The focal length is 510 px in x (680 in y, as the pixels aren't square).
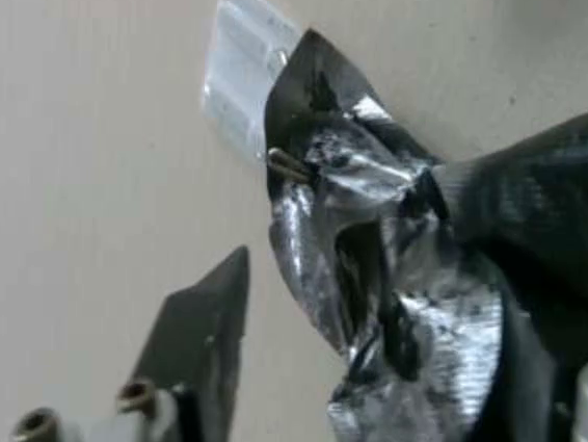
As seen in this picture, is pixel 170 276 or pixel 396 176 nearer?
pixel 396 176

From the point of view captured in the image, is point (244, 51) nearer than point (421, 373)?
No

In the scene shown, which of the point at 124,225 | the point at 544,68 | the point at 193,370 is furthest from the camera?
the point at 124,225

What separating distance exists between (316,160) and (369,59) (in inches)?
1.15

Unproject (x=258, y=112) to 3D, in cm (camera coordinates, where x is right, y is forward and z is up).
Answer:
(-1.3, 17.9, 2.8)

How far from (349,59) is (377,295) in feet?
0.202

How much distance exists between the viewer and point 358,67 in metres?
0.156

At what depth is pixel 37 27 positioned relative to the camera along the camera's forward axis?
0.815 feet

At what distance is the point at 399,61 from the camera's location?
14.9 cm

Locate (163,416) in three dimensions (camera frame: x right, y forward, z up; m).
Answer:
(-0.022, 0.085, -0.025)

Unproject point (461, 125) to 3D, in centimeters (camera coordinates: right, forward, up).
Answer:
(4.8, 14.3, 2.1)

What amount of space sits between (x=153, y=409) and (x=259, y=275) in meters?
0.118

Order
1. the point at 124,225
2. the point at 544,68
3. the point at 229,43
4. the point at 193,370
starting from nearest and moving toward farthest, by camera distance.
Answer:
the point at 193,370 < the point at 544,68 < the point at 229,43 < the point at 124,225

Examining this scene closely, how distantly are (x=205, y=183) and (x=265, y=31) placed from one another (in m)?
0.059

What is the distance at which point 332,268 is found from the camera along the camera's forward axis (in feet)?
0.466

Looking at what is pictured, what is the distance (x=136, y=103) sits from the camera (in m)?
0.219

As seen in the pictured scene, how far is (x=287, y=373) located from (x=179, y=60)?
0.103 metres

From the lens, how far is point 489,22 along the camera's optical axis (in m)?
0.133

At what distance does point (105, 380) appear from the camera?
0.994 feet

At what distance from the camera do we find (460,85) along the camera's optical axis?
0.141 metres

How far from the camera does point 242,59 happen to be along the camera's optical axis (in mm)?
175

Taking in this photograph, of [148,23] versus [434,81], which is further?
[148,23]
